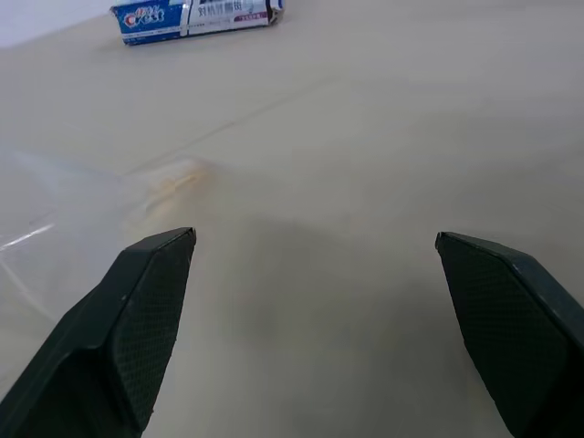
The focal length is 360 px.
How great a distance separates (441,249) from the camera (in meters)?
0.096

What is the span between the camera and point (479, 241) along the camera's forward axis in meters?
0.086

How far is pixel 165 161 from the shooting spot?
17.3 centimetres

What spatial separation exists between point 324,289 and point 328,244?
1.8 cm

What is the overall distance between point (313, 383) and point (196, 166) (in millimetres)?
118

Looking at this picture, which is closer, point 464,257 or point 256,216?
point 464,257

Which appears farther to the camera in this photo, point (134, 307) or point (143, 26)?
point (143, 26)

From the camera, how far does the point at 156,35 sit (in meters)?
0.317

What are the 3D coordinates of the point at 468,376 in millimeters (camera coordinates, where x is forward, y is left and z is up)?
(73, -36, -32)

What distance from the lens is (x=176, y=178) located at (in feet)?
0.528

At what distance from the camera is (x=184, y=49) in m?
0.298

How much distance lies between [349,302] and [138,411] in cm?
5.5

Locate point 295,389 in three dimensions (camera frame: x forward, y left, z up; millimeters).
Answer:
(75, -1, -36)

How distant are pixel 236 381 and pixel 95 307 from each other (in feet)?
0.110

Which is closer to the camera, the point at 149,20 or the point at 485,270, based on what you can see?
the point at 485,270

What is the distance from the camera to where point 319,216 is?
0.126 m

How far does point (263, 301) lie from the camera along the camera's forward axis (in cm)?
9.9

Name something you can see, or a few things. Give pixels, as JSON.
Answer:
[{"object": "funnel", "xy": [83, 205]}]
